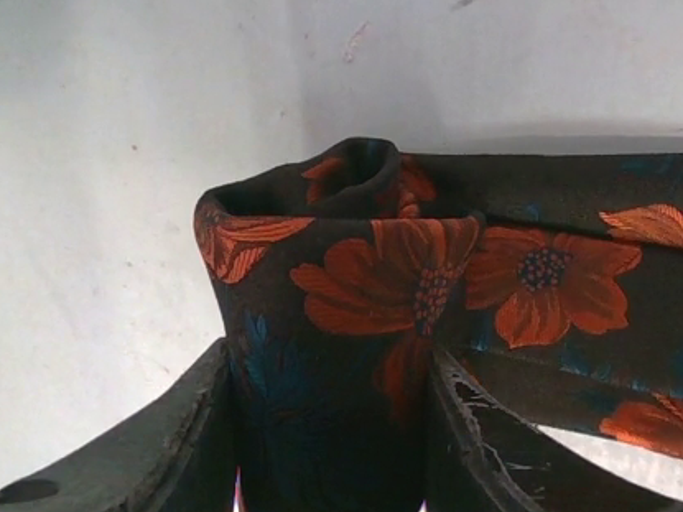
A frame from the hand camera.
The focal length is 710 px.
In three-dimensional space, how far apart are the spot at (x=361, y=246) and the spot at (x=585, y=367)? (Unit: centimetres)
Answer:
The spot at (x=585, y=367) lies at a distance from the spot at (x=361, y=246) of about 7.9 cm.
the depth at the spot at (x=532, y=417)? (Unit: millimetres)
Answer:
The distance between the lens and the spot at (x=532, y=417) is 175 mm.
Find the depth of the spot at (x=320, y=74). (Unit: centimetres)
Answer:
Measured from the camera, the spot at (x=320, y=74) is 17.8 cm away.
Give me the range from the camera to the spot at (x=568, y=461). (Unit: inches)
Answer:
The range from the camera to the spot at (x=568, y=461) is 3.4 in.
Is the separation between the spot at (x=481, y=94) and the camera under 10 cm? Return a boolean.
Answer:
False
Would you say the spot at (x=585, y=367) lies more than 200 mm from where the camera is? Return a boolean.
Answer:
False
